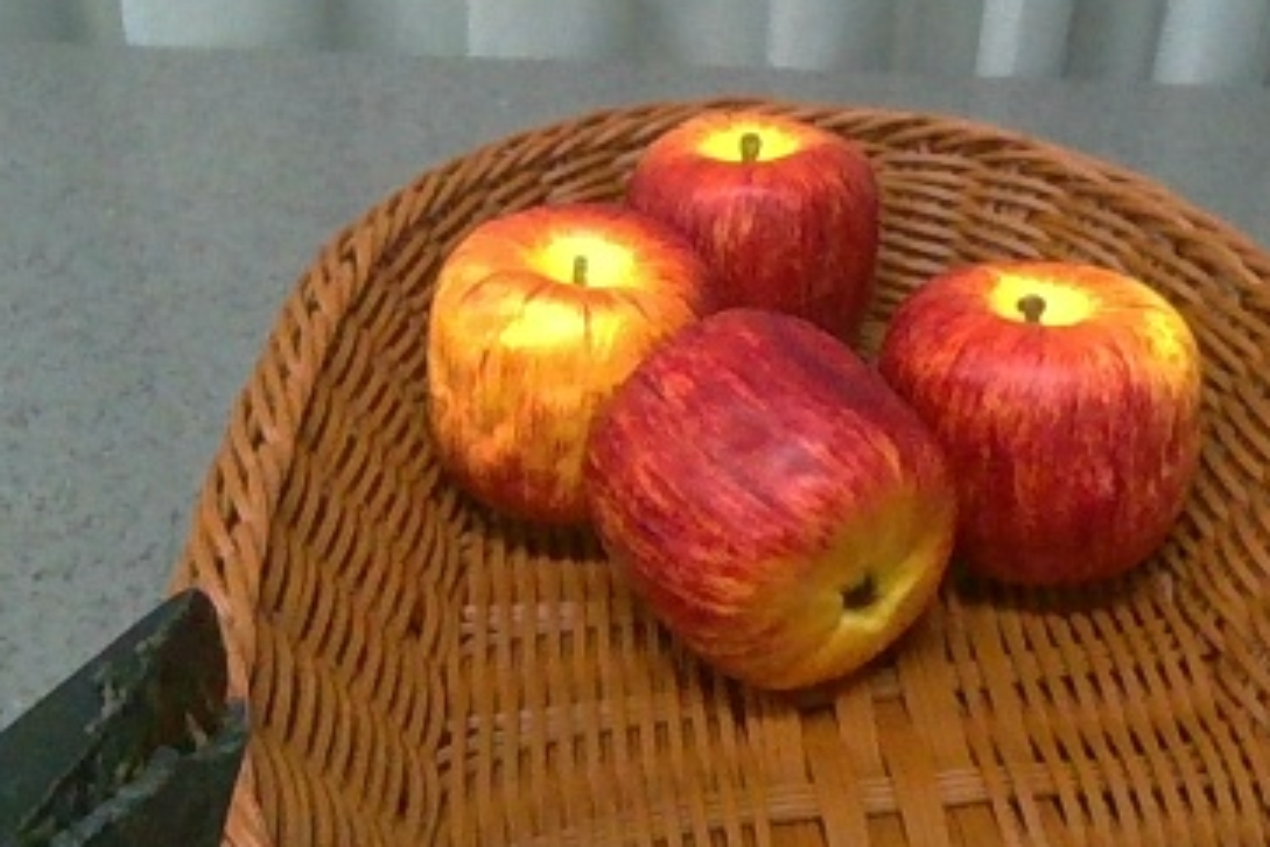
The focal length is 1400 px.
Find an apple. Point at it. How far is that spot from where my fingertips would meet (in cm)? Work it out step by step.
Where the fingertips would meet: at (784, 613), depth ≈ 10.2 cm
Apple: at (774, 498), depth ≈ 25.4 cm
Ahead = object depth - fingertip depth = 25.4 - 10.2 = 15.2 cm
Right of the fingertips ≈ 1.2 cm
Down from the fingertips ≈ 1.1 cm
Straight-line distance = √(ahead² + right² + down²) = √(15.2² + 1.2² + 1.1²) = 15.3 cm
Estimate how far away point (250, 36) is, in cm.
66.5
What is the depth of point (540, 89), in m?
0.622
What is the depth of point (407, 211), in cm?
36.2
